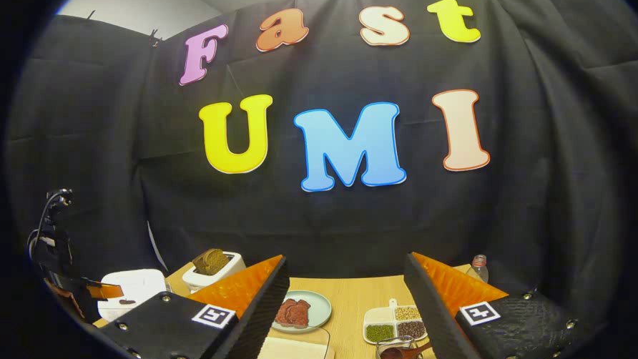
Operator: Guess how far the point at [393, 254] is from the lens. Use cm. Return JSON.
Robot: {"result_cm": 74.2}
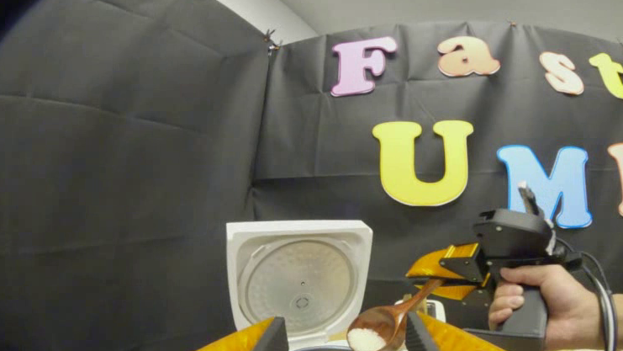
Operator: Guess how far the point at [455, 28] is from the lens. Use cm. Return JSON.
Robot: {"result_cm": 90.5}
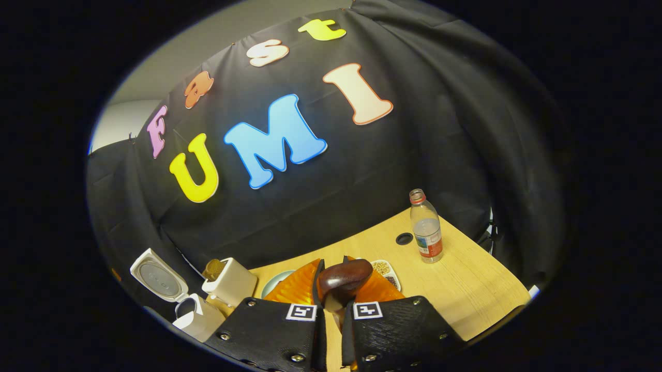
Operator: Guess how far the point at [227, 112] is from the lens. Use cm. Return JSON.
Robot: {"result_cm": 54.6}
